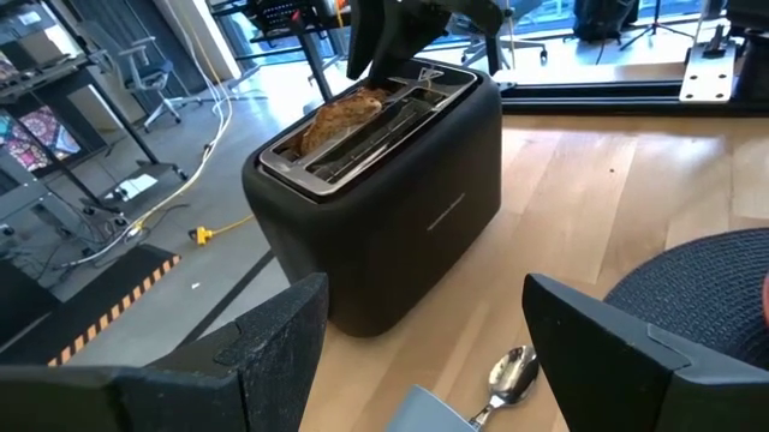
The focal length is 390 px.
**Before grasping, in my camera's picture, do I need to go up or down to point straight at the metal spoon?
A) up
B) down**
B

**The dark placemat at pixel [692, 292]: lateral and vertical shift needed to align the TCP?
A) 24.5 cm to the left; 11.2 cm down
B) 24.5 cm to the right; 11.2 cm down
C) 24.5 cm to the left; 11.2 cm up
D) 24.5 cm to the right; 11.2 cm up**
B

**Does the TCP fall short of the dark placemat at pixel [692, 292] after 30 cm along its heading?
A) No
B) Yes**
A

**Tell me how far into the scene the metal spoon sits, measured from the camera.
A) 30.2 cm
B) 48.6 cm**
A

